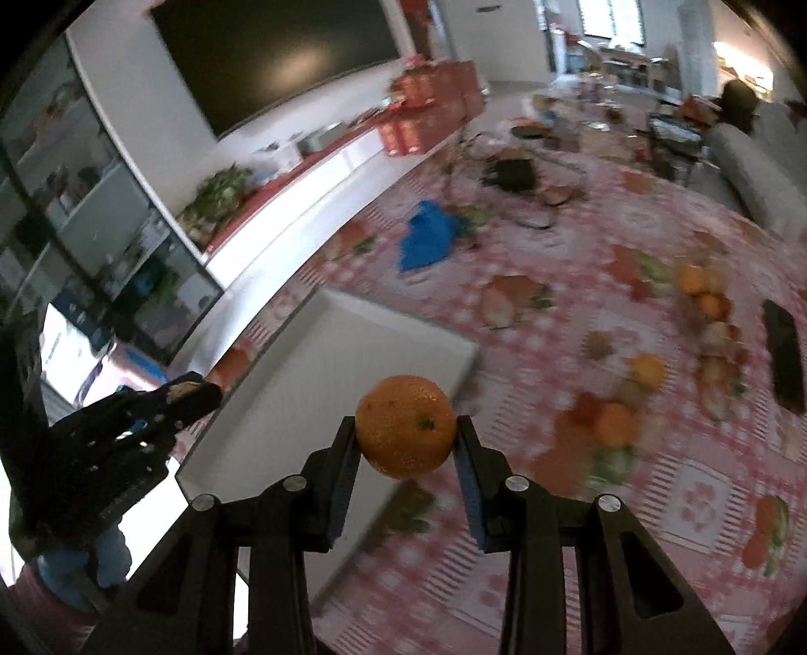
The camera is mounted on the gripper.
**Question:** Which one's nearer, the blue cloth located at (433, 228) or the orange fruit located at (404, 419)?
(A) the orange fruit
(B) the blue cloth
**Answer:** (A)

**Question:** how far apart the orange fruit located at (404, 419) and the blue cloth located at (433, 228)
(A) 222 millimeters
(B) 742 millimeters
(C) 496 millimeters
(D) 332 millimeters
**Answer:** (D)

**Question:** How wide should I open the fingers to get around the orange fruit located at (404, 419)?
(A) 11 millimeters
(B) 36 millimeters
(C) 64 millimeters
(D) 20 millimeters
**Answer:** (B)

